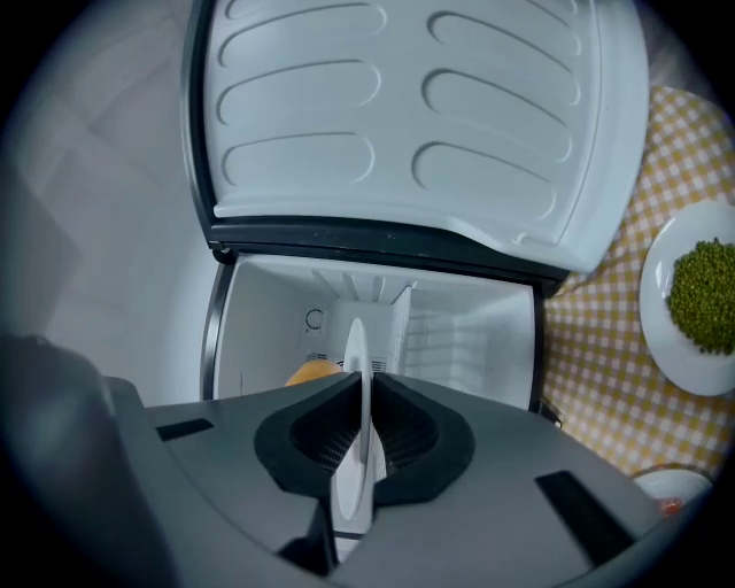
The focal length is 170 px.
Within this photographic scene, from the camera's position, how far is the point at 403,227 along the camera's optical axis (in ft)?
0.464

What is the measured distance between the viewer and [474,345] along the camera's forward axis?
31.8cm

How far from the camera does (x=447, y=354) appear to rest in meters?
0.374

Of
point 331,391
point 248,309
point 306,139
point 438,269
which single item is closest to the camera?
point 331,391

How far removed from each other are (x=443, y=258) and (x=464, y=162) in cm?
8.6

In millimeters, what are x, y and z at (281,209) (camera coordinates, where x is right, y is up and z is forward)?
(-77, 71, 136)

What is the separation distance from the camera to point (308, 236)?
0.497ft

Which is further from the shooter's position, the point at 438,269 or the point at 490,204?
the point at 438,269

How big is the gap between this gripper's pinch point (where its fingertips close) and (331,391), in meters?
0.028

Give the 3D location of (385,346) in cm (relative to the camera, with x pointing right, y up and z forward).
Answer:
(3.5, -12.8, 38.1)

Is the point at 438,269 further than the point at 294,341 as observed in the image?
No

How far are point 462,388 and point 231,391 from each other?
0.431 metres

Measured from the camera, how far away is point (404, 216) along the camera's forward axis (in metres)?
0.132

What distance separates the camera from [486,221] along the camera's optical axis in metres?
0.133

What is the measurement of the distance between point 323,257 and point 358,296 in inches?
6.06

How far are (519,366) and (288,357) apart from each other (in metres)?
0.424

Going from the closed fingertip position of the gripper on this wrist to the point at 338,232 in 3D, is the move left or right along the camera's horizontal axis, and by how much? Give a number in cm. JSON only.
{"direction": "left", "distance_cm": 2.1}

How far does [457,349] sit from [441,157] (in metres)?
0.386

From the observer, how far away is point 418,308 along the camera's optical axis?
0.369 meters

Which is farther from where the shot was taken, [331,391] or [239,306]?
[239,306]

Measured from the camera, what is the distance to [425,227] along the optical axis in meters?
0.140

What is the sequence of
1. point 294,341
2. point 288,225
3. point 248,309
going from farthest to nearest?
point 294,341
point 248,309
point 288,225

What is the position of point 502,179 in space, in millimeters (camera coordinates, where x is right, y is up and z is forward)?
(115, 95, 113)

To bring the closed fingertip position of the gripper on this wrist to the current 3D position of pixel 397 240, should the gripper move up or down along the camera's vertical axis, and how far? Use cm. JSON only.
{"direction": "up", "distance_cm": 9.6}

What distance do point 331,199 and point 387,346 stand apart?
32.7 centimetres

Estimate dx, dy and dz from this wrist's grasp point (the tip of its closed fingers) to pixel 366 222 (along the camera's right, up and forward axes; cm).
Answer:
(0.5, 11.1, 3.6)

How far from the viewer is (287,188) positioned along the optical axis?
0.134 metres
